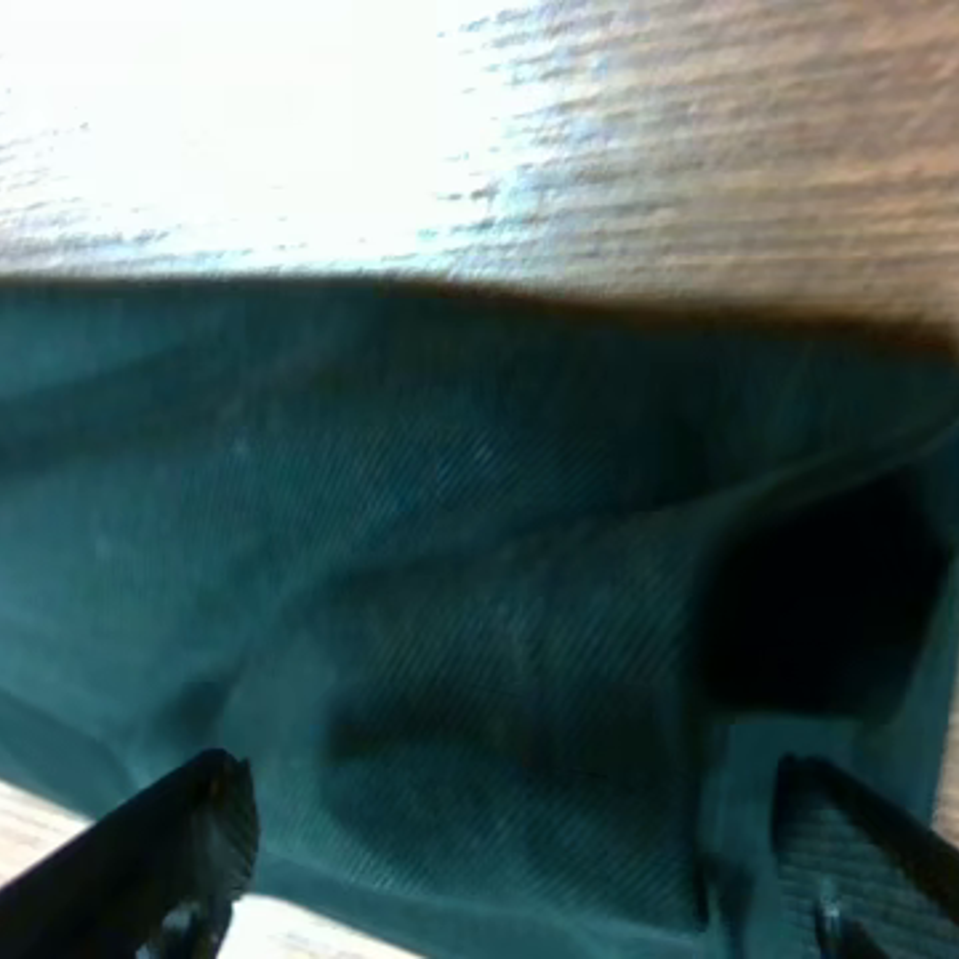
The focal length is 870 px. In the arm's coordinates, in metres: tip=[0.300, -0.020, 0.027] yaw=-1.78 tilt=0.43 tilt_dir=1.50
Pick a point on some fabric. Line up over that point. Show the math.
Fabric: pixel (502, 558)
Going straight down, the gripper lands at: (543, 741)
Offset right in the picture ≈ -0.012 m
Offset up in the picture ≈ 0.014 m
Picture right, in the arm's axes = (cos(yaw), sin(yaw)) = (cos(-1.78), sin(-1.78)) = (-0.208, -0.978)
Picture up, in the arm's axes = (-sin(yaw), cos(yaw)) = (0.978, -0.208)
Move = offset right · picture right + offset up · picture up = -0.012 · (-0.208, -0.978) + 0.014 · (0.978, -0.208) = (0.016, 0.009) m
Target = tip + move = (0.300, -0.020) + (0.016, 0.009) = (0.316, -0.011) m
Length of the move = √(0.016² + 0.009²) = 0.018 m
Already lined up (within 0.02 m)? 0.018 < 0.02, so yes
